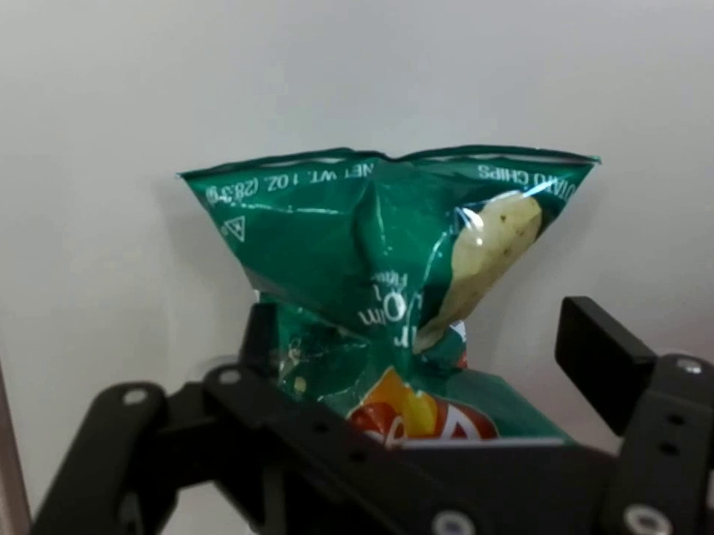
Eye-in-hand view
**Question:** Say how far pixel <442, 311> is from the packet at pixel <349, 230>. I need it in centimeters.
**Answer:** Just about 3.6cm.

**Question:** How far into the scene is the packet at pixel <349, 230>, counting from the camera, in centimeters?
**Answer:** It's roughly 16.0cm from the lens.

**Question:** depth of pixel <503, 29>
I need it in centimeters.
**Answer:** Approximately 18.5cm.

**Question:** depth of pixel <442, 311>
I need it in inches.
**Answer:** Maybe 6.4in.

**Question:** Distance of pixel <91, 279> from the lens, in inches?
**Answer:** Somewhere near 8.1in.

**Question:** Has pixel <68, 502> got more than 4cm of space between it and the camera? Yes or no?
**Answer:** Yes

